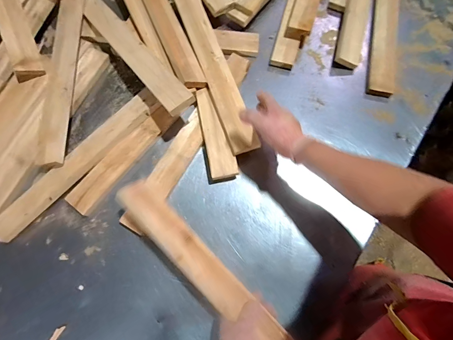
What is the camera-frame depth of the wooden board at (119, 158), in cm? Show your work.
Opposite edges: (156, 122), (73, 208)
True size across the view ≈ 27.0 cm
Apparent size = √((156 − 73)² + (208 − 122)²) = 120 px
Focal length ≈ 270 px
Distance = focal length × true size / apparent size = 270 × 27.0 / 120 = 60.8 cm
